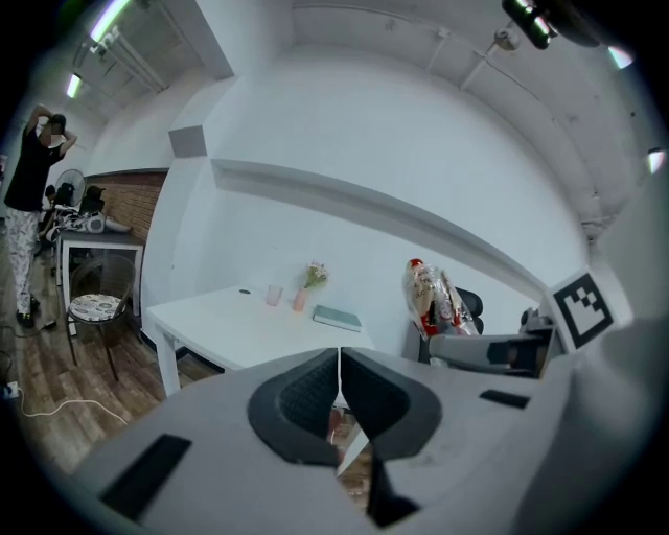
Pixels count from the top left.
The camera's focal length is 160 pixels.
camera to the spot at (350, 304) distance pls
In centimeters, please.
89.1 centimeters
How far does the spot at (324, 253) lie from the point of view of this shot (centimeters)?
88.5 centimeters
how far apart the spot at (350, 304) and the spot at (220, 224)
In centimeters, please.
98.6 centimeters
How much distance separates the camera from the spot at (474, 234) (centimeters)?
73.4 centimeters
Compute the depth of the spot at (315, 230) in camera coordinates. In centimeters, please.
88.2 centimeters
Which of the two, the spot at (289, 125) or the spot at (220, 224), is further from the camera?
the spot at (220, 224)
